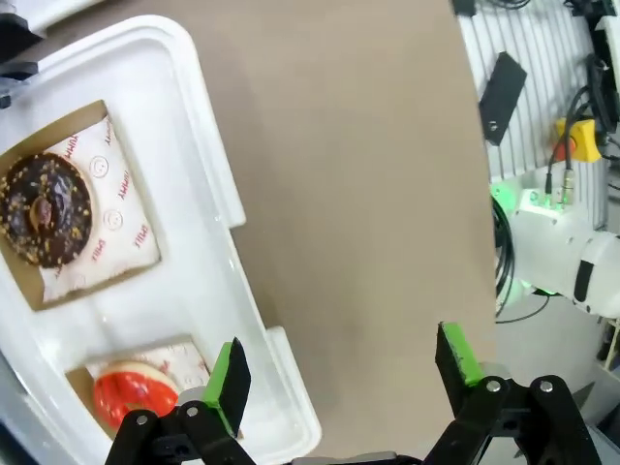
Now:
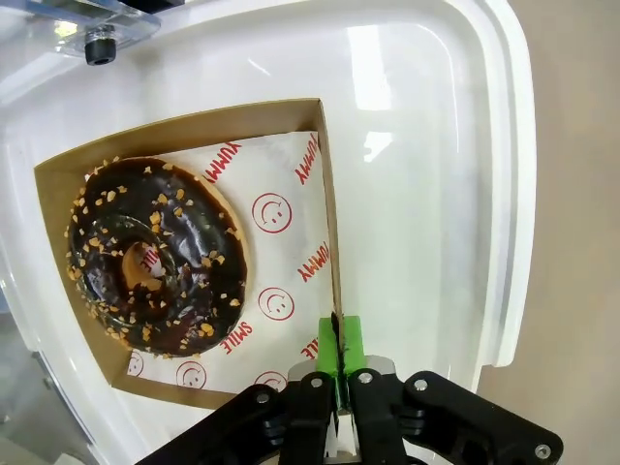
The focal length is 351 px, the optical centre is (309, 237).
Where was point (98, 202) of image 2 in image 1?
[14, 180]
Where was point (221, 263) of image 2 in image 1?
[75, 190]
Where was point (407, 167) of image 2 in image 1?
[157, 121]
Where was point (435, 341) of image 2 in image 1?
[208, 217]
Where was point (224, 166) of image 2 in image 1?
[72, 149]
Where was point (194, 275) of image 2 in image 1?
[64, 201]
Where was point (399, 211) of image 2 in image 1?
[160, 146]
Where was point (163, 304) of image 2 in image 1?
[52, 223]
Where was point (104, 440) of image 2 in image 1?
[42, 388]
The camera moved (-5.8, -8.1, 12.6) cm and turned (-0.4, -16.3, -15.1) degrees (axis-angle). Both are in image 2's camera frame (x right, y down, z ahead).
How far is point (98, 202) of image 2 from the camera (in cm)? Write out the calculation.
In image 1: (14, 180)
Lens distortion: too large to triangulate
Estimated depth ≈ 13.2 cm
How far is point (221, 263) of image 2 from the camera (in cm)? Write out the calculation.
In image 1: (75, 190)
Lens distortion: too large to triangulate
Estimated depth ≈ 13.1 cm
